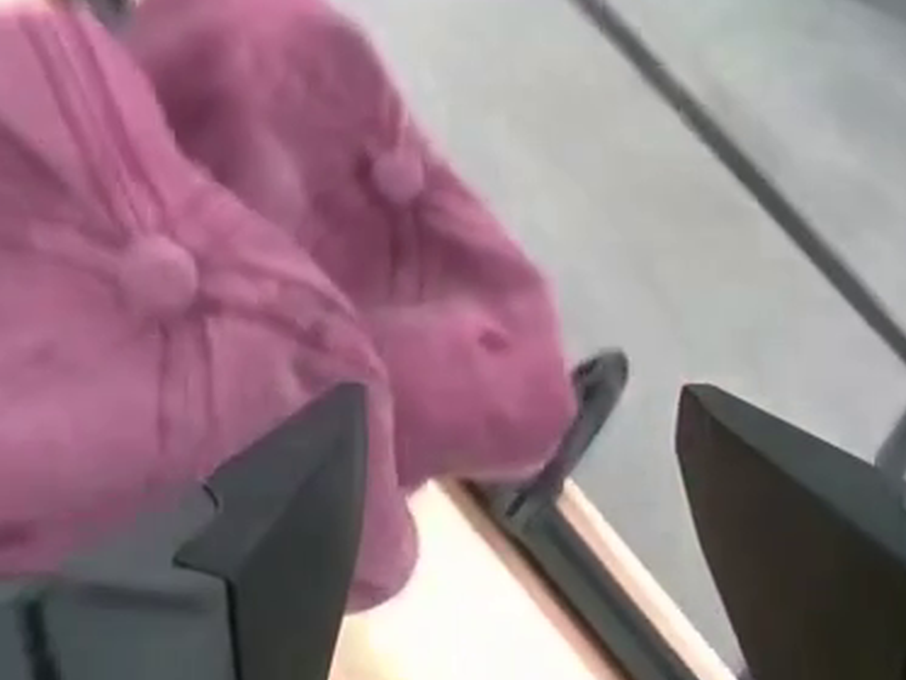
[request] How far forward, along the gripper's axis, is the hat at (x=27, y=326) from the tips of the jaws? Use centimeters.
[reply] 5cm or so.
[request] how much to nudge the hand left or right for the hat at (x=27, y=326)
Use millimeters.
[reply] 97mm left, approximately.
